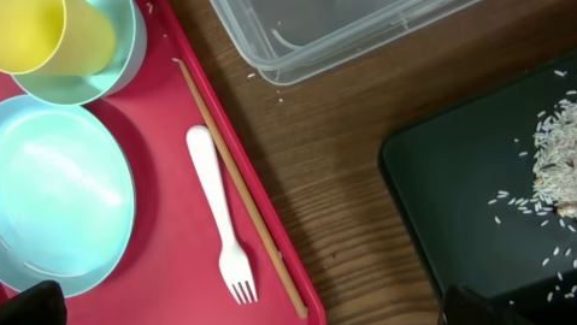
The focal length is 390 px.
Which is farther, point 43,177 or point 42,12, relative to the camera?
point 43,177

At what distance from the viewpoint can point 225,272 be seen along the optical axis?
0.332 metres

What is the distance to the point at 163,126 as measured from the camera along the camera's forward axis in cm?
33.2

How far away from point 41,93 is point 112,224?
0.127 metres

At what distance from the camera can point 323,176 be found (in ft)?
1.068

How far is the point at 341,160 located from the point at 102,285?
24.7 cm

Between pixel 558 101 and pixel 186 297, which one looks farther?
pixel 186 297

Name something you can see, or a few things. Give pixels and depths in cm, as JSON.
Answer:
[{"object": "plate", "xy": [45, 202], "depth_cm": 34.6}, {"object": "red tray", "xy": [159, 302], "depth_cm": 34.7}]

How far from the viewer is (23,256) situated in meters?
0.350

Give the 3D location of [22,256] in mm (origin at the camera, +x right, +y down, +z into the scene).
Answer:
(-254, 91, 350)

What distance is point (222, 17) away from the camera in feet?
0.711

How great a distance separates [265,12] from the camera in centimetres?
31.5

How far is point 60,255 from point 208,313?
0.492ft

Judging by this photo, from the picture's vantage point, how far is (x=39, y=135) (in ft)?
1.111

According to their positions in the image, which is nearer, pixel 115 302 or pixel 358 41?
pixel 358 41

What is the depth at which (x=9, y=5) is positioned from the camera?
24.9cm

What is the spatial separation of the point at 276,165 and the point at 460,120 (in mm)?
147

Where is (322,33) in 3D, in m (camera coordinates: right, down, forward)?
(0.026, -0.103, 0.313)
